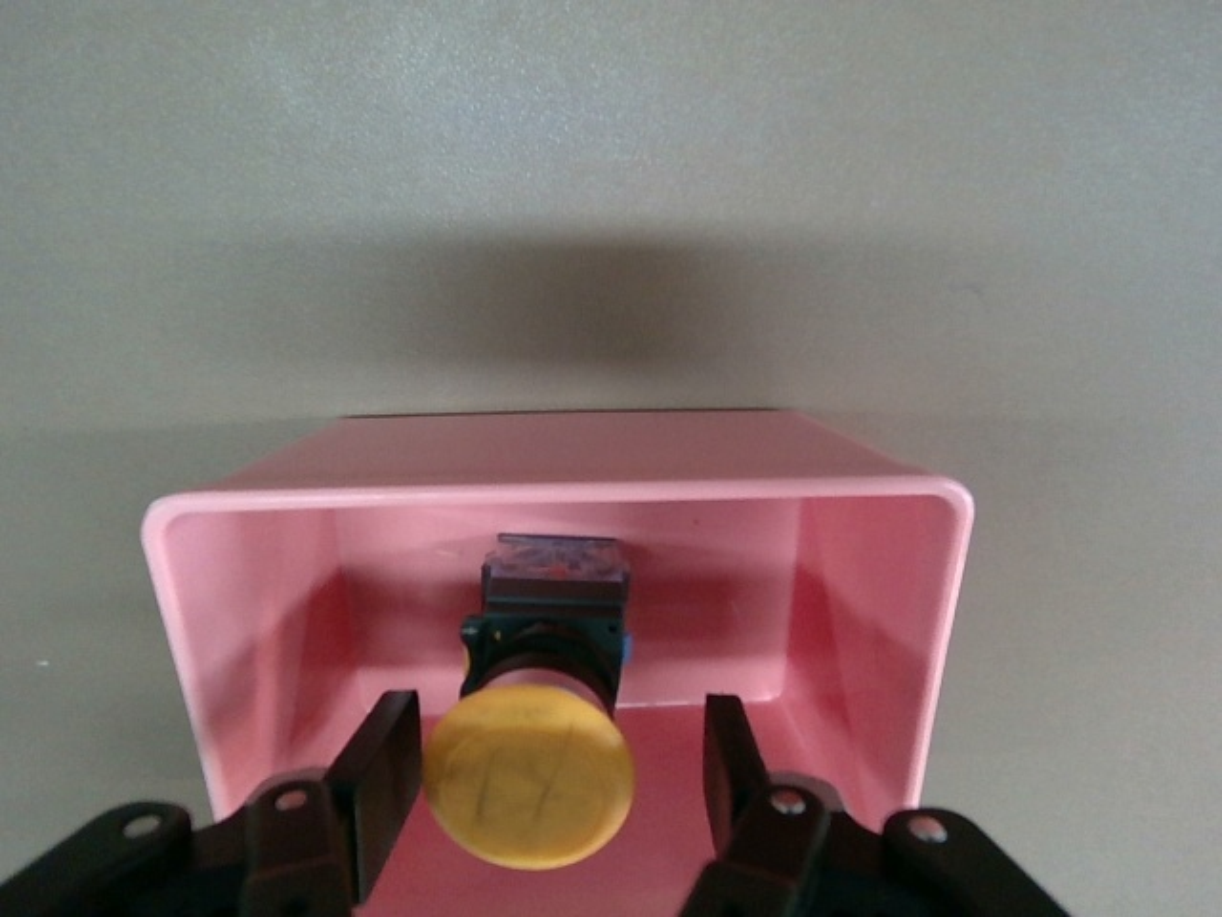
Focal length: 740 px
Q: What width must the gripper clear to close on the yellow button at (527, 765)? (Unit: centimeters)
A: About 3.7 centimeters.
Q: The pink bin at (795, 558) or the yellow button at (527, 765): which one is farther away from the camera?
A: The pink bin, by depth.
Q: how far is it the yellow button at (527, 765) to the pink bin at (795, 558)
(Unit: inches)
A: About 4.3 inches.
